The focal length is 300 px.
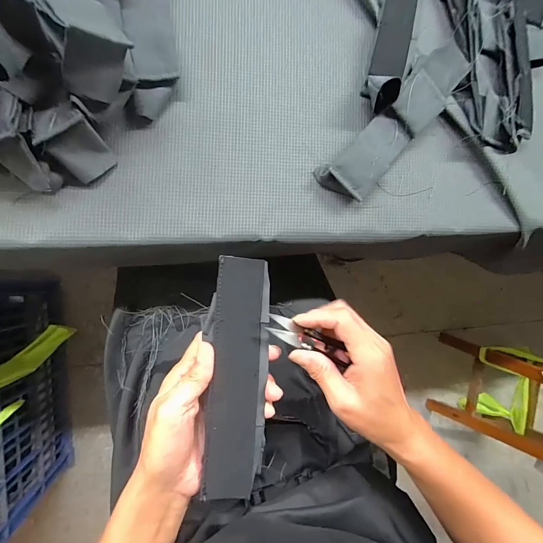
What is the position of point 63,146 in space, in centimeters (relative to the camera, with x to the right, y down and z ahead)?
(-17.6, -10.6, 25.4)

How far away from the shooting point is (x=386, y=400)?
8.45 inches

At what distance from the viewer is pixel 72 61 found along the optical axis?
0.219 meters

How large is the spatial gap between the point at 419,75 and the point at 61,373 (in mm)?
1234

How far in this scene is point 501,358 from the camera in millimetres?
909

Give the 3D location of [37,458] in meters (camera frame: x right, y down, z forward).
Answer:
(-0.659, 0.526, 0.844)

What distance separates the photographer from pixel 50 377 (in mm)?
962

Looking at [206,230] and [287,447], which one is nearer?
[287,447]

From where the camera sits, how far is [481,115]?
323 millimetres

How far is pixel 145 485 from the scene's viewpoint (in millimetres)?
207

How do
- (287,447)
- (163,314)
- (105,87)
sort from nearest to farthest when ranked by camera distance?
(105,87)
(287,447)
(163,314)

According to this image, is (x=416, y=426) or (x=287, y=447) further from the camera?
(x=287, y=447)

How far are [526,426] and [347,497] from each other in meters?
1.112

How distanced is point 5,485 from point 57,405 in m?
0.279

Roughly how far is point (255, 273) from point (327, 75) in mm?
247

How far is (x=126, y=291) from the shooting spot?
15.82 inches

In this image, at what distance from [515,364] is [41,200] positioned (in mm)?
1134

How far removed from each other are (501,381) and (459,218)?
1.097 meters

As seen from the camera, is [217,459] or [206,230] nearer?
[217,459]

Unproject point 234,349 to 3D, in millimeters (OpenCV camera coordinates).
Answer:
(-29, 61, 235)

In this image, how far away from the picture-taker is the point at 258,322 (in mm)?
245

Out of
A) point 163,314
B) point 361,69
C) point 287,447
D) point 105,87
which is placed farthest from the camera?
point 163,314

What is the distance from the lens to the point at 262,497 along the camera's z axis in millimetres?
266
